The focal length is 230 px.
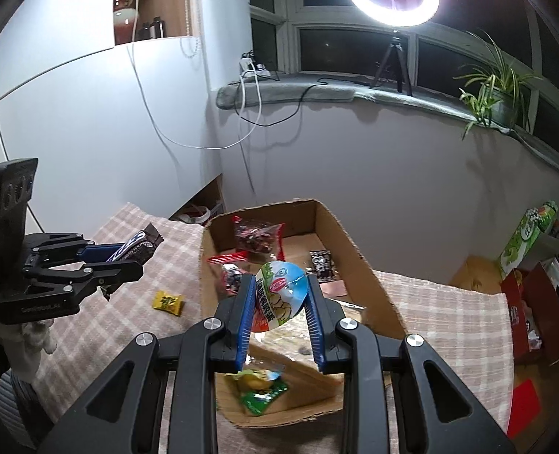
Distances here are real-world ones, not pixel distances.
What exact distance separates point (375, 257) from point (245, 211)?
616mm

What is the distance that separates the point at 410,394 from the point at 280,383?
175 millimetres

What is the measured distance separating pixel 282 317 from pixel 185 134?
2.155 feet

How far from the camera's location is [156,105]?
46.4cm

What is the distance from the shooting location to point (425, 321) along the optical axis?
8.81 inches

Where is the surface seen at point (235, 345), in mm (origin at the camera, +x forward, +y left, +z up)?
(71, 16, -42)

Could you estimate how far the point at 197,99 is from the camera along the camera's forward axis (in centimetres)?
59.0

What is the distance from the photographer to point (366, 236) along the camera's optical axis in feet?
2.379

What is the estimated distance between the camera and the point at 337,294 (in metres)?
0.265

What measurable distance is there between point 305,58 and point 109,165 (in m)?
1.223

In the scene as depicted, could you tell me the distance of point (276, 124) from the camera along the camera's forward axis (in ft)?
2.024

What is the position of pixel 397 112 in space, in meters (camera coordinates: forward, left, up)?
(0.455, -0.297, 0.287)

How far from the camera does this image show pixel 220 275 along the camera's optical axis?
10.18 inches

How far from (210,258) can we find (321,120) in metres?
0.482

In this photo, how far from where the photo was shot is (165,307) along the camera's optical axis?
0.841ft

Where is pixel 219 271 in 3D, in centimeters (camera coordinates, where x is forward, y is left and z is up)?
(26.1, 7.2, -5.4)

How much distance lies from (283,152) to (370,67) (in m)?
0.884

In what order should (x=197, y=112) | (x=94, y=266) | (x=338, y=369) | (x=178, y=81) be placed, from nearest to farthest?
(x=338, y=369) → (x=94, y=266) → (x=178, y=81) → (x=197, y=112)

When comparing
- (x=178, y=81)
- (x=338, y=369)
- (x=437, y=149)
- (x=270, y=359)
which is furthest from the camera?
(x=178, y=81)

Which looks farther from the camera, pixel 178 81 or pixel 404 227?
pixel 404 227

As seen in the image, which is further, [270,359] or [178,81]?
[178,81]

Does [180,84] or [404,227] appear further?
[404,227]

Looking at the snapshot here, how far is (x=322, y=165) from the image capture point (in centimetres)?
64.0
